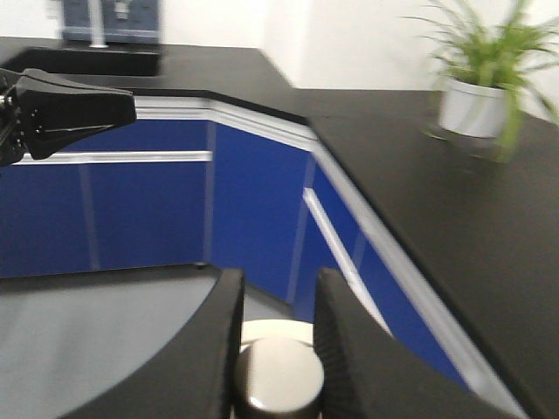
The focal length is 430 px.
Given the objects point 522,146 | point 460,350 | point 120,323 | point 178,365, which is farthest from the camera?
point 120,323

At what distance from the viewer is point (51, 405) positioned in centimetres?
125.3

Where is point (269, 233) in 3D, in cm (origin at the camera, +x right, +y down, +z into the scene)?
(-3.6, 12.8, 146.4)

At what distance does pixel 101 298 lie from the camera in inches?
66.09

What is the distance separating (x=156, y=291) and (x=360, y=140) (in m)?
1.084

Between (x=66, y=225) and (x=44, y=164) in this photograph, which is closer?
(x=44, y=164)

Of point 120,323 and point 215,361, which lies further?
point 120,323

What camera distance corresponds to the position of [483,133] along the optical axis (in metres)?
1.083

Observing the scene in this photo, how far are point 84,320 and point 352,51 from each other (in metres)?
1.340

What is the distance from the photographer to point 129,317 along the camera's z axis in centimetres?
158.0

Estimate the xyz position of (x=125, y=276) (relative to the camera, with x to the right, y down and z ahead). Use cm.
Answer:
(-64.2, 33.4, 179.5)

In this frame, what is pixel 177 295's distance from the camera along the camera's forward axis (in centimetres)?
170.2

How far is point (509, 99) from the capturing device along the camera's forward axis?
3.348 feet

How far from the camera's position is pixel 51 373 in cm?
134.8

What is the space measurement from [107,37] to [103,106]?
143.8cm

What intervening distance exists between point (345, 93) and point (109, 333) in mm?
1159

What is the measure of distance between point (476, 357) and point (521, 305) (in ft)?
0.306

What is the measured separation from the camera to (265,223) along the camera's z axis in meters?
1.456

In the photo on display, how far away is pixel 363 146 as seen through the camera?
39.88 inches

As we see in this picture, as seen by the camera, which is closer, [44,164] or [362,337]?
[362,337]

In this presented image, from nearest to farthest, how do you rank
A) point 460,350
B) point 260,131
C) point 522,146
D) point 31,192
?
point 460,350, point 522,146, point 260,131, point 31,192

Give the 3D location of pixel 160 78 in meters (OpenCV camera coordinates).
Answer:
(-0.388, -0.383, 1.400)

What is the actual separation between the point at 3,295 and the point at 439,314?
5.549 ft
